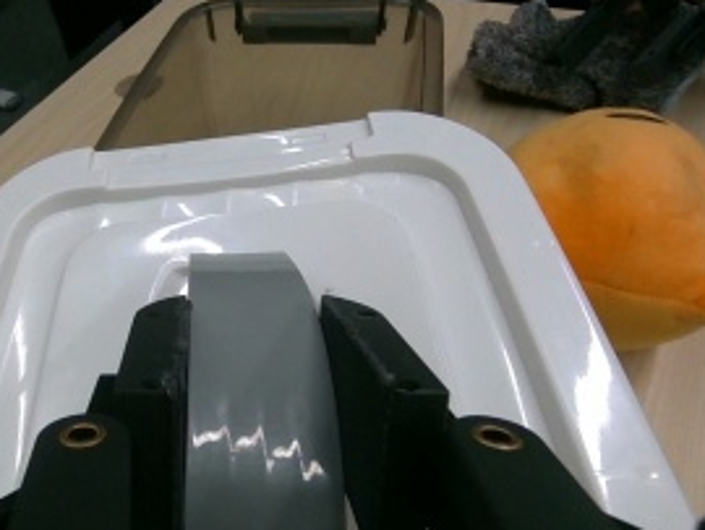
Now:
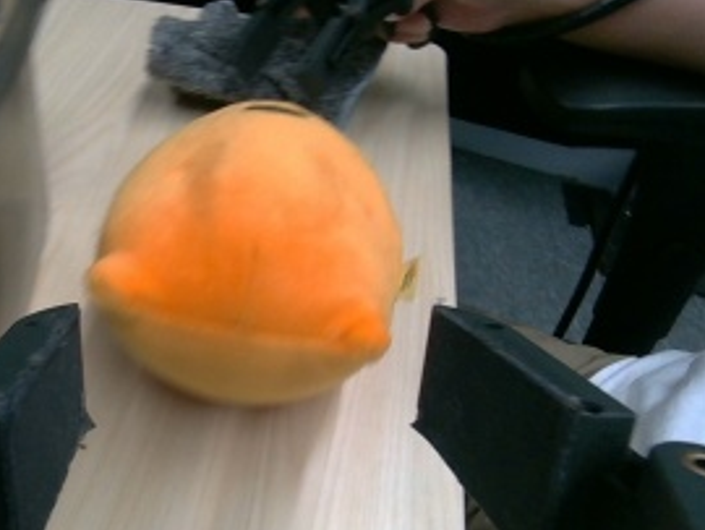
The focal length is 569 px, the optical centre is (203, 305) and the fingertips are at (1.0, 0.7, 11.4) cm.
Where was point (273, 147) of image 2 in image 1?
[645, 150]
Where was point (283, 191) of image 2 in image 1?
[656, 185]
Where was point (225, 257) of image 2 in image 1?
[604, 232]
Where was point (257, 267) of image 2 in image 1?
[631, 241]
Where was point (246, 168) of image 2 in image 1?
[622, 166]
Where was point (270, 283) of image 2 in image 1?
[640, 254]
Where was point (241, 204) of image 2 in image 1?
[620, 194]
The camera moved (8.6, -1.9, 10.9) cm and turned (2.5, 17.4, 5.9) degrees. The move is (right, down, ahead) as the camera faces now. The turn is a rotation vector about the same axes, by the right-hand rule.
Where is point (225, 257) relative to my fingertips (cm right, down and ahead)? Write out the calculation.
In image 1: (604, 232)
Lens distortion: small
With the camera's turn undone = (604, 232) rotated by (-2.5, -17.4, -5.9) degrees = (378, 239)
Shift in x = 378 - 225 = 153 px
Pixels from centre = 378 - 203 = 175 px
Depth = (focal length × move right - pixels from centre × move ahead) / shift = (569 × 8.6 - 175 × 10.9) / 153 = (4893.4 - 1907.5) / 153 = 2985.9 / 153 = 19.5 cm
Right of the camera = (x - centre x) × depth / focal length = (225 - 203) × 19.5 / 569 = 0.8 cm
Down from the camera = (y - centre y) × depth / focal length = (257 - 305) × 19.5 / 569 = -1.6 cm
From the fingertips = (right, down, depth) - fingertips = (0.8, -1.6, 19.5) - (1.0, 0.7, 11.4) = (-0.2, -2.3, 8.1) cm
Between the fingers? no
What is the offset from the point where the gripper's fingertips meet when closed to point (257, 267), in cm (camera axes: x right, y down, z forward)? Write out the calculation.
In image 1: (631, 241)
Lens distortion: small
With the camera's turn undone = (631, 241) rotated by (-2.5, -17.4, -5.9) degrees = (398, 245)
Shift in x = 398 - 257 = 141 px
Pixels from centre = 398 - 203 = 195 px
Depth = (focal length × move right - pixels from centre × move ahead) / shift = (569 × 8.6 - 195 × 10.9) / 141 = (4893.4 - 2125.5) / 141 = 2767.9 / 141 = 19.6 cm
Right of the camera = (x - centre x) × depth / focal length = (257 - 203) × 19.6 / 569 = 1.9 cm
Down from the camera = (y - centre y) × depth / focal length = (267 - 305) × 19.6 / 569 = -1.3 cm
From the fingertips = (right, down, depth) - fingertips = (1.9, -1.3, 19.6) - (1.0, 0.7, 11.4) = (0.9, -2.0, 8.2) cm
Between the fingers? no
